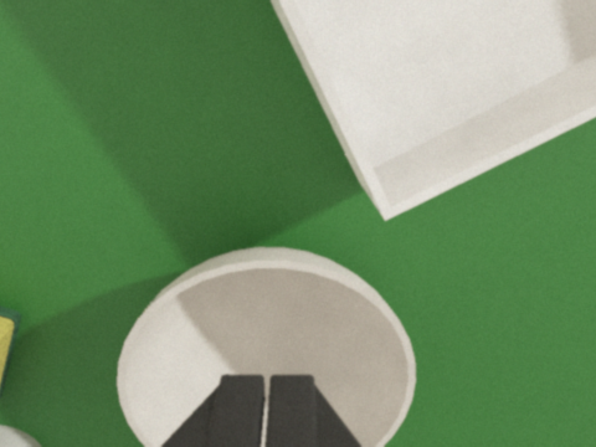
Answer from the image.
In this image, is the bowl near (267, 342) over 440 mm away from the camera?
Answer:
No.
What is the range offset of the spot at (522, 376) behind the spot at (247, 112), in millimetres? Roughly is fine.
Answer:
67 mm.
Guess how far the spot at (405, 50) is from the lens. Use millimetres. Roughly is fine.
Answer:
172 mm.
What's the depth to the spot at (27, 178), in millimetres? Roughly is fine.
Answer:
184 mm.
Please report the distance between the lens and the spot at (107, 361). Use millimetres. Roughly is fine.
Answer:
224 mm.
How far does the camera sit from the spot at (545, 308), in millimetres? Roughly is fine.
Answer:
229 mm.
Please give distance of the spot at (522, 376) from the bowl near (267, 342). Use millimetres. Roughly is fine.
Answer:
148 mm.
